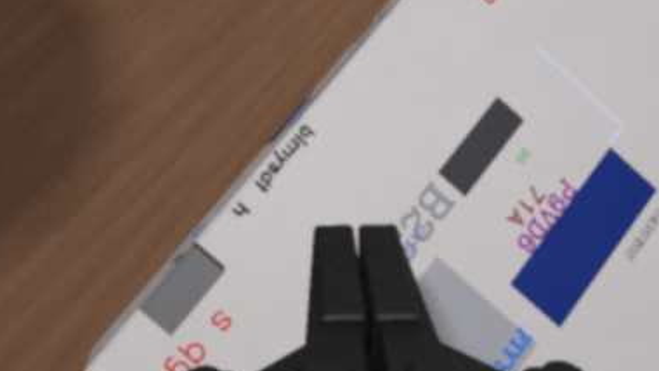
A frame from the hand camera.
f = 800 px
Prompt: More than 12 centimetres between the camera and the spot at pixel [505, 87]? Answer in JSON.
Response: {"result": true}

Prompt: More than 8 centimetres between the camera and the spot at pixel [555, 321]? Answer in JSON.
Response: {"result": true}

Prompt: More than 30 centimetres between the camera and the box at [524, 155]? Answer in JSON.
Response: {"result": false}

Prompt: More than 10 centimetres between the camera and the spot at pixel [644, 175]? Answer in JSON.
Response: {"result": true}

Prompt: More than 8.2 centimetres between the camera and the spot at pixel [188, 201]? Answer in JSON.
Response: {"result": true}

